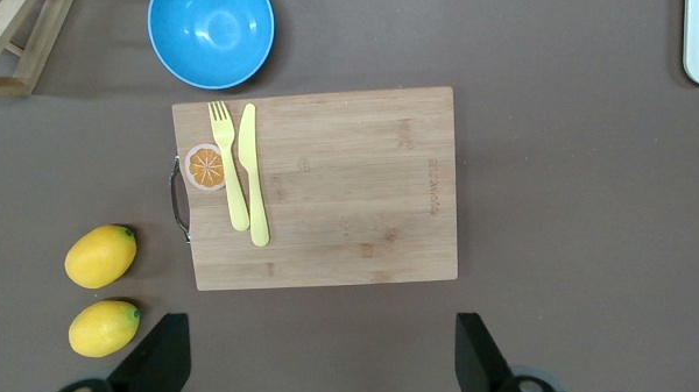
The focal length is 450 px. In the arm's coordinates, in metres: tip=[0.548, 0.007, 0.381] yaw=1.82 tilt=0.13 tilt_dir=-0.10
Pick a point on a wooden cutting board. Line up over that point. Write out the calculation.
Wooden cutting board: at (360, 189)
Spot straight below the gripper: (357, 139)
Offset right in the picture: about 0.003 m
Offset up in the picture: about -0.060 m
Picture right, in the arm's axes = (cos(yaw), sin(yaw)) = (cos(1.82), sin(1.82)) = (-0.247, 0.969)
Picture up, in the arm's axes = (-sin(yaw), cos(yaw)) = (-0.969, -0.247)
Move = offset right * picture right + offset up * picture up = 0.003 * (-0.247, 0.969) + (-0.060) * (-0.969, -0.247) = (0.057, 0.018) m
New position = tip + move = (0.548, 0.007) + (0.057, 0.018) = (0.605, 0.025) m
Length of the move = sqrt(0.057^2 + 0.018^2) = 0.060 m
Lined up before moving (within 0.02 m)? 0.060 >= 0.02, so no
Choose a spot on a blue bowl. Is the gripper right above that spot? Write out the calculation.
Blue bowl: at (212, 22)
Spot straight below the gripper: (357, 139)
Offset right in the picture: about -0.160 m
Offset up in the picture: about 0.137 m
Picture right, in the arm's axes = (cos(yaw), sin(yaw)) = (cos(1.82), sin(1.82)) = (-0.247, 0.969)
Picture up, in the arm's axes = (-sin(yaw), cos(yaw)) = (-0.969, -0.247)
Move = offset right * picture right + offset up * picture up = -0.160 * (-0.247, 0.969) + 0.137 * (-0.969, -0.247) = (-0.093, -0.189) m
New position = tip + move = (0.548, 0.007) + (-0.093, -0.189) = (0.455, -0.182) m
Length of the move = sqrt((-0.093)^2 + (-0.189)^2) = 0.211 m
Lined up (within 0.02 m)? 0.211 >= 0.02, so no
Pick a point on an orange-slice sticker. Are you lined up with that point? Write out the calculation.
Orange-slice sticker: at (205, 168)
Spot straight below the gripper: (357, 139)
Offset right in the picture: about -0.180 m
Offset up in the picture: about -0.031 m
Picture right, in the arm's axes = (cos(yaw), sin(yaw)) = (cos(1.82), sin(1.82)) = (-0.247, 0.969)
Picture up, in the arm's axes = (-sin(yaw), cos(yaw)) = (-0.969, -0.247)
Move = offset right * picture right + offset up * picture up = -0.180 * (-0.247, 0.969) + (-0.031) * (-0.969, -0.247) = (0.074, -0.167) m
New position = tip + move = (0.548, 0.007) + (0.074, -0.167) = (0.622, -0.160) m
Length of the move = sqrt(0.074^2 + (-0.167)^2) = 0.183 m
Lined up (within 0.02 m)? 0.183 >= 0.02, so no
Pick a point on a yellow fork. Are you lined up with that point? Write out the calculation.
Yellow fork: at (230, 165)
Spot straight below the gripper: (357, 139)
Offset right in the picture: about -0.149 m
Offset up in the picture: about -0.027 m
Picture right, in the arm's axes = (cos(yaw), sin(yaw)) = (cos(1.82), sin(1.82)) = (-0.247, 0.969)
Picture up, in the arm's axes = (-sin(yaw), cos(yaw)) = (-0.969, -0.247)
Move = offset right * picture right + offset up * picture up = -0.149 * (-0.247, 0.969) + (-0.027) * (-0.969, -0.247) = (0.063, -0.138) m
New position = tip + move = (0.548, 0.007) + (0.063, -0.138) = (0.611, -0.131) m
Length of the move = sqrt(0.063^2 + (-0.138)^2) = 0.152 m
Lined up (within 0.02 m)? 0.152 >= 0.02, so no
